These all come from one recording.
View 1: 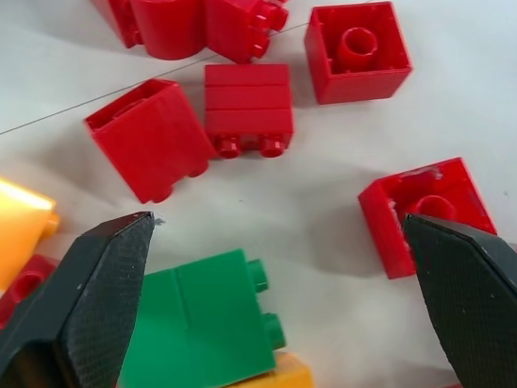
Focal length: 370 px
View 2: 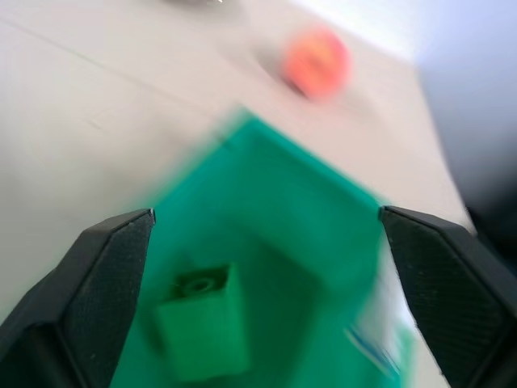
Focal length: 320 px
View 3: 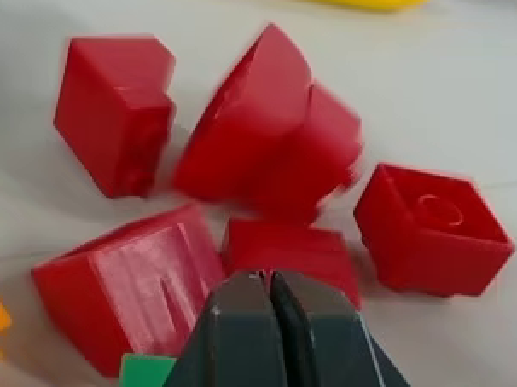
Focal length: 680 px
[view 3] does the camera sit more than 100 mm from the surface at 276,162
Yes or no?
yes
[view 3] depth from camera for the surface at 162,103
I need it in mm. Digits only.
188
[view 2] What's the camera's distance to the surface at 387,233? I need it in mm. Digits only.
99
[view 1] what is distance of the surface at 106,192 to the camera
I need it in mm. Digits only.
139
